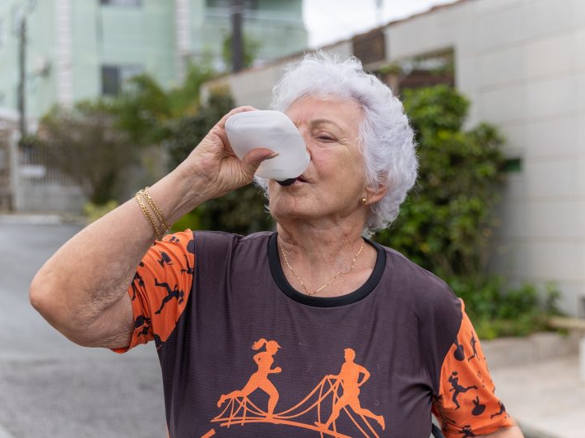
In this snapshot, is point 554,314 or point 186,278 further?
point 554,314

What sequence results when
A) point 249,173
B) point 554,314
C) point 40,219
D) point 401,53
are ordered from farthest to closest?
point 40,219 > point 401,53 > point 554,314 > point 249,173

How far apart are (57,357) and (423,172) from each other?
11.9 ft

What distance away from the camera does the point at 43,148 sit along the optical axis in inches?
853

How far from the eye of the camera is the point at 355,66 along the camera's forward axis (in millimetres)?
2075

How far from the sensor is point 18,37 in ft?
93.8

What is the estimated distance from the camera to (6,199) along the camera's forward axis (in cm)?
2354

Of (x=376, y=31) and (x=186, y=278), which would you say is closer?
(x=186, y=278)

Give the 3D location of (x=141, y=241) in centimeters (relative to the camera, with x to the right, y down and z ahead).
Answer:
(-34, 5, 170)

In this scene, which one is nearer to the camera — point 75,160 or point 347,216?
point 347,216

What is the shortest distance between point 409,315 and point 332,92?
623 mm

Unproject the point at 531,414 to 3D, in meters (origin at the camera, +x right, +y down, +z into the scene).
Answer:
(1.63, 1.33, 5.06)

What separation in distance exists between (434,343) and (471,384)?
16 centimetres

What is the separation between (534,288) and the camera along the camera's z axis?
23.0 feet

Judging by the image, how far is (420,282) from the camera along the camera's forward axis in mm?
1975

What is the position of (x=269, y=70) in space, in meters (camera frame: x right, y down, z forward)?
(-0.34, -2.21, 11.10)

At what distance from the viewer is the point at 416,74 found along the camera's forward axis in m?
8.99

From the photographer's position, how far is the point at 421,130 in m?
6.88

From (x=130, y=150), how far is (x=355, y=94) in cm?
1968

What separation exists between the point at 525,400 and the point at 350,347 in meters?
3.96

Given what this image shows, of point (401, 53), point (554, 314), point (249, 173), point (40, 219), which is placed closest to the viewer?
point (249, 173)

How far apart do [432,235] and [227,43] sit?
16.7 m

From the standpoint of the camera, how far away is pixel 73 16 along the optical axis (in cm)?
2559
